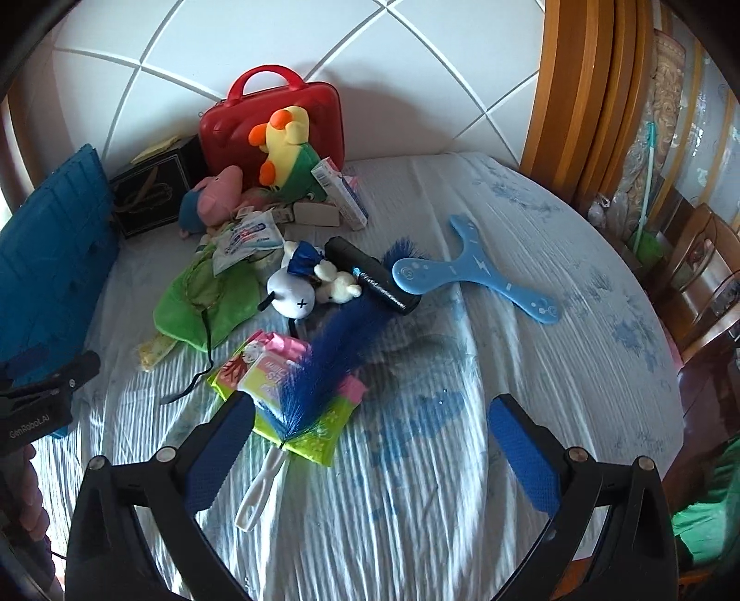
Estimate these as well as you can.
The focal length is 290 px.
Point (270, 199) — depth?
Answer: 495mm.
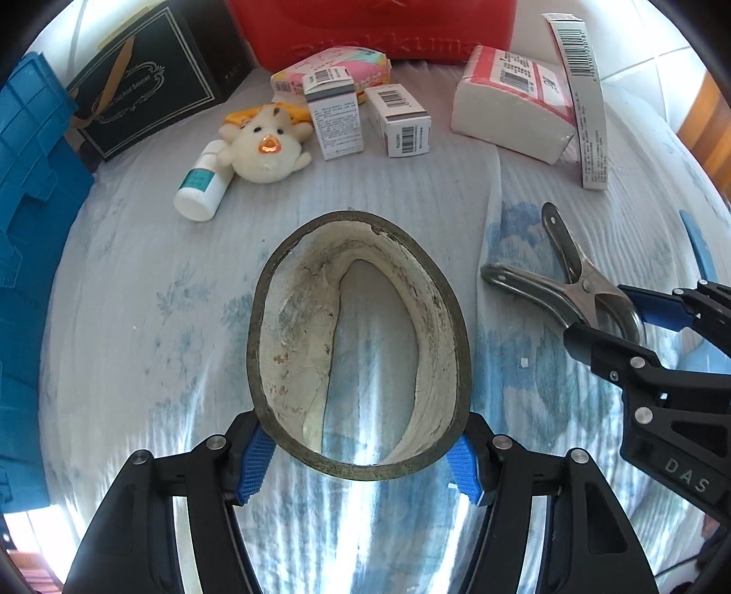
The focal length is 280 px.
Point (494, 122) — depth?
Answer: 149mm.
